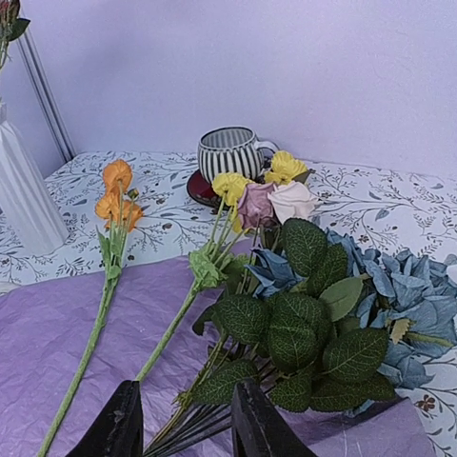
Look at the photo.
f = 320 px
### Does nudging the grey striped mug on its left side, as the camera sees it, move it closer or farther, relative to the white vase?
Farther.

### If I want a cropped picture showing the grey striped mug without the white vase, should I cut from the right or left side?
Left.

